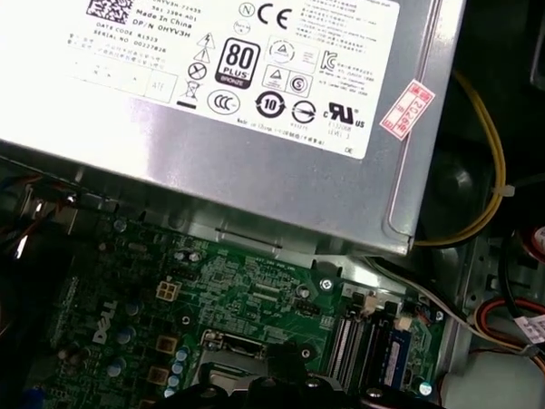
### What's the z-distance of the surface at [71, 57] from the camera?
That's 3.4 in.

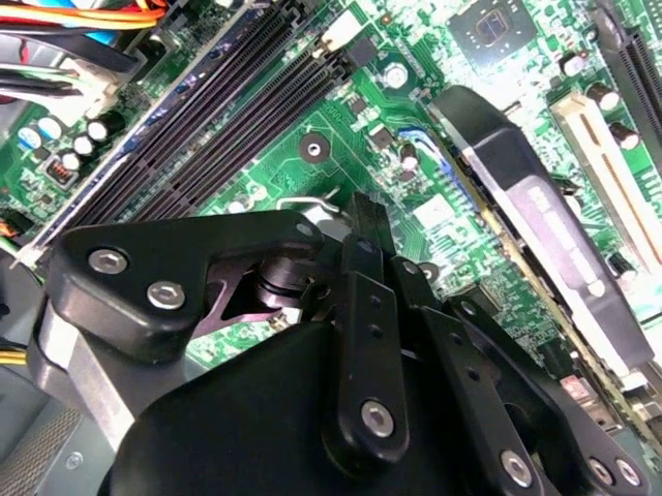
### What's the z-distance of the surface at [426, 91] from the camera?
That's 5.6 in.

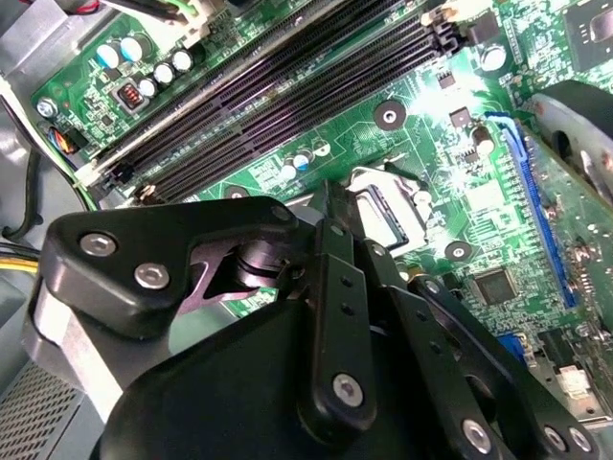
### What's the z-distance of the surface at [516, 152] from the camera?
That's 5.2 in.

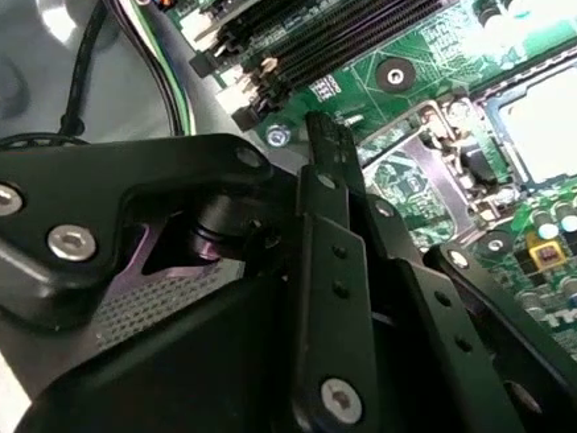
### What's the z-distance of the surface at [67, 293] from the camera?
That's 2.8 in.

